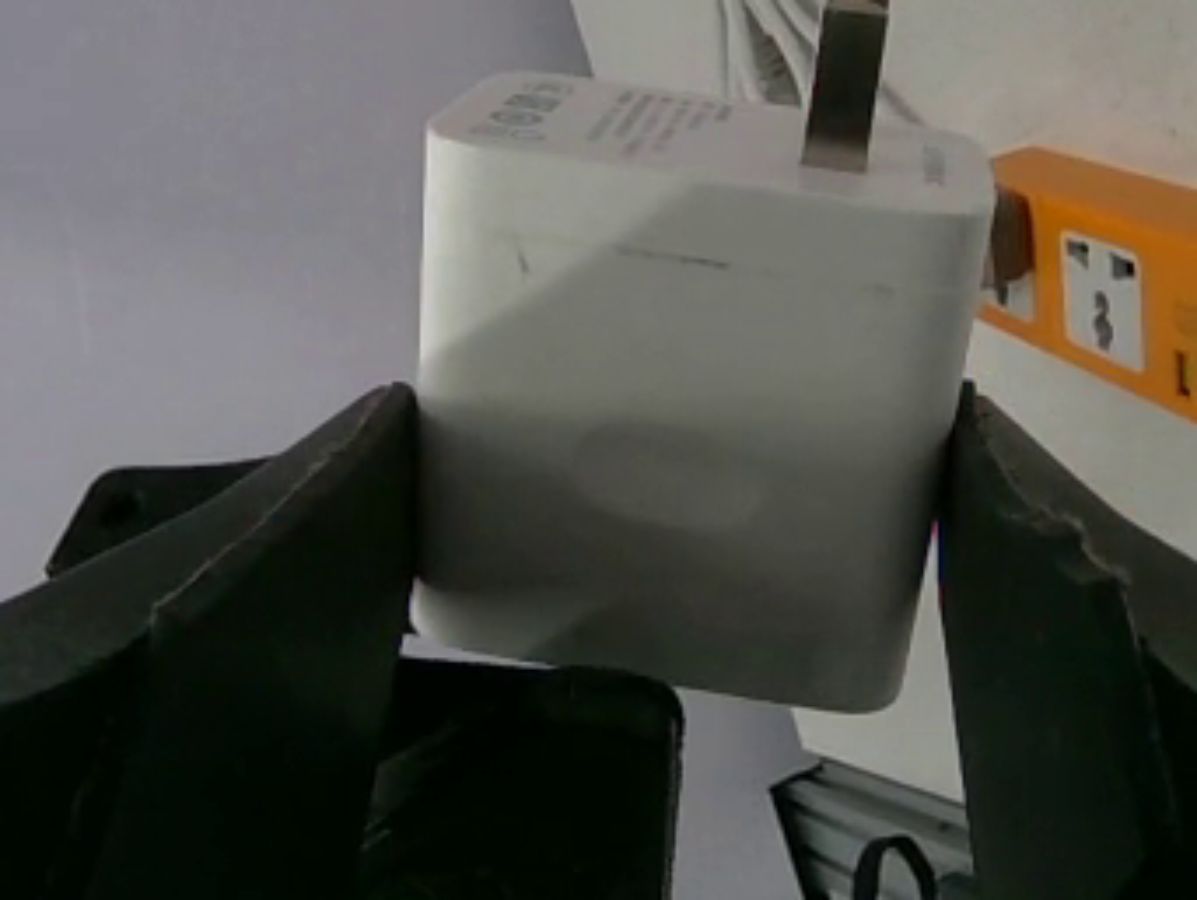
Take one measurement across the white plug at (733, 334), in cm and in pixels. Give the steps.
True span ~ 5.2 cm
Edge pixels: (426, 282), (960, 374)
Span in the image = sqrt((960 - 426)**2 + (374 - 282)**2) = 542 px
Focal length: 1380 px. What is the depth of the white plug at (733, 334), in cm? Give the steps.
Distance from the camera = focal length * true span / span in the image = 1380 * 5.2 / 542 = 13.2 cm
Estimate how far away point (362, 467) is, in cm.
12.0
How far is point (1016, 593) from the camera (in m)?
0.104
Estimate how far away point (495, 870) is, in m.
0.135
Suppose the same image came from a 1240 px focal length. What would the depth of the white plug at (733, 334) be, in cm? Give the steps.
Distance from the camera = focal length * true span / span in the image = 1240 * 5.2 / 542 = 11.9 cm
